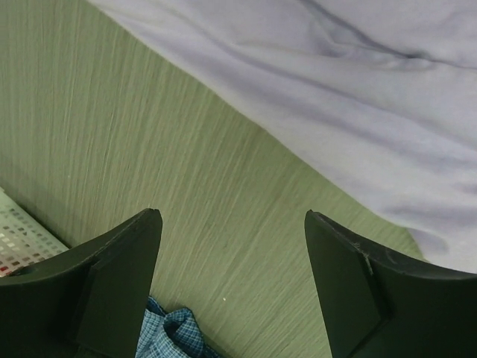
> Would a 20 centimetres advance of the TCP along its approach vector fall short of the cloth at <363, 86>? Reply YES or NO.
NO
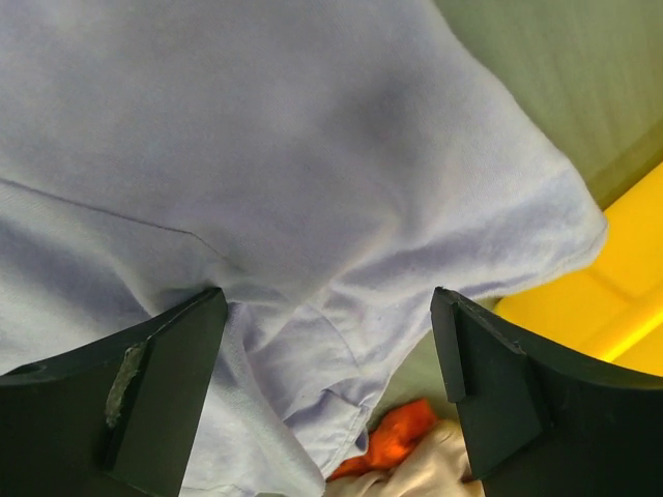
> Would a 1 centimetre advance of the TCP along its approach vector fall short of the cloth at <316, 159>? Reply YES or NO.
YES
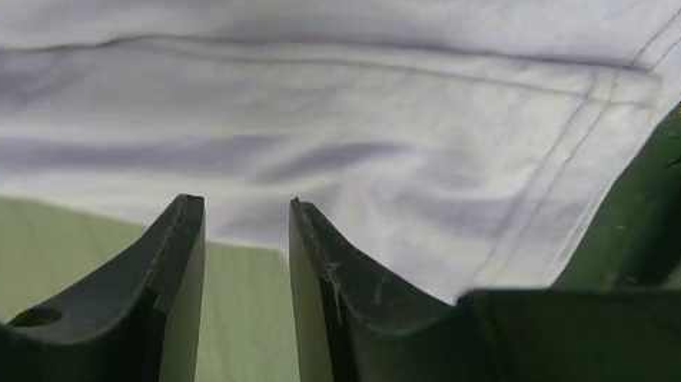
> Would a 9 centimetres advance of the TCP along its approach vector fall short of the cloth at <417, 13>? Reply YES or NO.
NO
